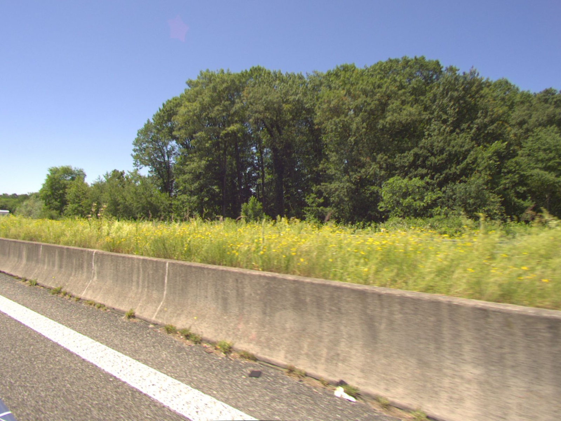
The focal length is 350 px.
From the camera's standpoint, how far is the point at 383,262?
3703mm

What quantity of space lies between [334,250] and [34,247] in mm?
6814

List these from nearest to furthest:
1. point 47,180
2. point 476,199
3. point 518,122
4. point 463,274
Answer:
point 463,274 < point 476,199 < point 518,122 < point 47,180

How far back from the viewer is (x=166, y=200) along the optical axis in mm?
52251

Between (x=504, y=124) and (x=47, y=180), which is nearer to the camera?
(x=504, y=124)

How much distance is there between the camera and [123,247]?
24.5 feet

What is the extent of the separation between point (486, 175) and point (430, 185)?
547 cm

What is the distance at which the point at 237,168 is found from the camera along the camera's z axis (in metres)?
58.4

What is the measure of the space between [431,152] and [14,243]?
3930 cm

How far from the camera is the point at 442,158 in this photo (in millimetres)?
37133

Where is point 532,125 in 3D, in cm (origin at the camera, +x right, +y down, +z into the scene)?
(3360, -1112, 4978)

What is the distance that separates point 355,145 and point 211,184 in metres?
23.2

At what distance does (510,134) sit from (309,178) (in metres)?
25.8

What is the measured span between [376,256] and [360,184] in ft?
148

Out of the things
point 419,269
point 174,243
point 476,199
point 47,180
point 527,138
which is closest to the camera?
point 419,269

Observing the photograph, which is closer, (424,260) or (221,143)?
(424,260)

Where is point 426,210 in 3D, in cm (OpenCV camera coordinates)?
(1489, -2, 3727)

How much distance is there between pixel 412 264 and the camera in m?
3.64

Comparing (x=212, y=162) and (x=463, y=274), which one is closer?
(x=463, y=274)

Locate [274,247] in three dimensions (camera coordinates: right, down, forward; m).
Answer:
(-0.09, 0.45, 4.44)

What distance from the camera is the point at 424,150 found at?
38.5m

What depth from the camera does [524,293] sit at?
8.70ft

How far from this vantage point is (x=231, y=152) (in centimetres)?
6198
